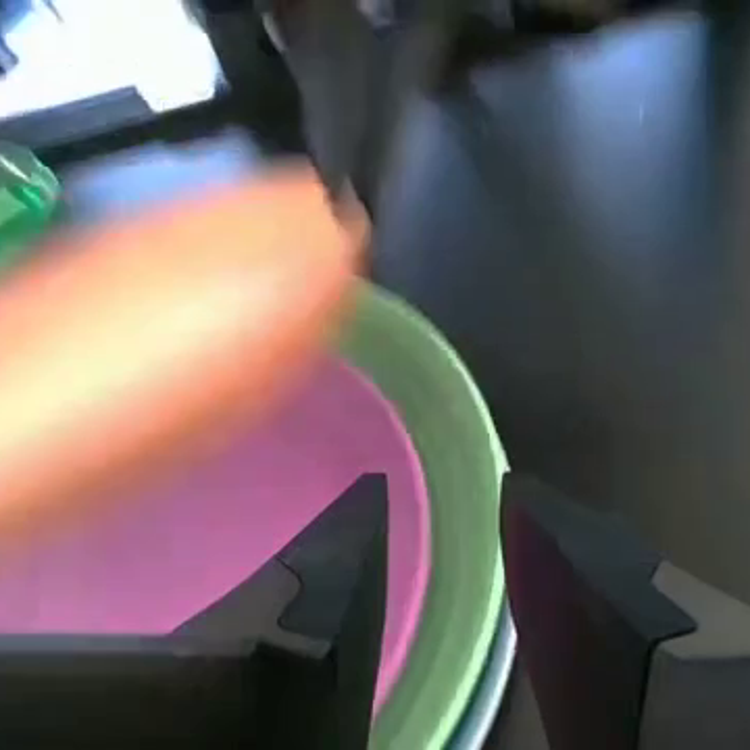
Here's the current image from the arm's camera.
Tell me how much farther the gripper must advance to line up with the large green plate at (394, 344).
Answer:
about 17.2 cm
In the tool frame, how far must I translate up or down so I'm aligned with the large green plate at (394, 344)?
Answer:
2.6 cm down
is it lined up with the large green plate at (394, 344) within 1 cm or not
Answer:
no
